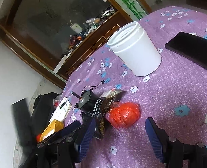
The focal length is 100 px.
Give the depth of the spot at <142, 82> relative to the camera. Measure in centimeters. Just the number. 21.6
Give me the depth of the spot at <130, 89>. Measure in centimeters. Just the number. 23.4
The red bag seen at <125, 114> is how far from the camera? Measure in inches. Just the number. 6.5
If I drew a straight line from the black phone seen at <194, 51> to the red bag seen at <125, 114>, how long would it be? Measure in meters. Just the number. 0.188
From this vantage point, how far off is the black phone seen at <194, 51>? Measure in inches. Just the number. 5.6
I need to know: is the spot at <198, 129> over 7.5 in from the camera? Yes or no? no
